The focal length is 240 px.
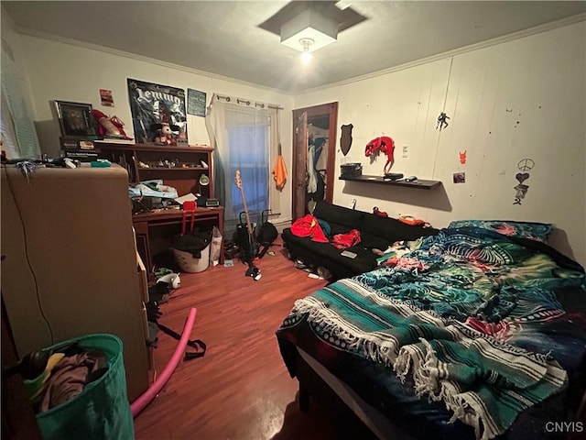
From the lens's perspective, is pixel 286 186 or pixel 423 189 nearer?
pixel 423 189

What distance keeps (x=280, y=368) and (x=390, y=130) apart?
9.10 ft

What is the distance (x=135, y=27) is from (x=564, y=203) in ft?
12.5

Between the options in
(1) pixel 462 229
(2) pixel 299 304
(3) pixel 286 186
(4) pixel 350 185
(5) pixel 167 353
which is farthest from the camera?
(3) pixel 286 186

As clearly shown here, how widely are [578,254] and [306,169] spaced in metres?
3.22

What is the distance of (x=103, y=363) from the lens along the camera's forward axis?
101cm

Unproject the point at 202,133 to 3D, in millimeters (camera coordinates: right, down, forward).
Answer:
(-1222, -1173, 3320)

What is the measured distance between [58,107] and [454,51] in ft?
12.7

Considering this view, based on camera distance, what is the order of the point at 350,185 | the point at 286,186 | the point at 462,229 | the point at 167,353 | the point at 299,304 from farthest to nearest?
1. the point at 286,186
2. the point at 350,185
3. the point at 462,229
4. the point at 167,353
5. the point at 299,304

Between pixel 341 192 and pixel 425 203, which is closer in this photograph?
pixel 425 203

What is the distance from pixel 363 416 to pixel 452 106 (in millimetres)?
2740

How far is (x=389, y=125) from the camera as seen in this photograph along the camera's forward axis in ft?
9.77

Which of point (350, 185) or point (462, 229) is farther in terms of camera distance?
point (350, 185)

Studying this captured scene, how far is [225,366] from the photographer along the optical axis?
5.47 feet

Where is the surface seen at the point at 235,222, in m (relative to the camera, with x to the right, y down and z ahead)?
(-0.88, 0.04, 3.77)

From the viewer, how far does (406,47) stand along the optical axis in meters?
2.30

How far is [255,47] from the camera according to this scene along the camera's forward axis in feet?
7.74

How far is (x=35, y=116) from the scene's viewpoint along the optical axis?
2365 mm

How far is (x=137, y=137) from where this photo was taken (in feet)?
9.43

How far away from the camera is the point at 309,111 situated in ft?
12.8

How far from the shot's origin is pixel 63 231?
1.09m

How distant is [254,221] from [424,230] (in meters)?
2.42

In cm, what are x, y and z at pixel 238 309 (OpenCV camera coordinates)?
(-51, 83, 228)
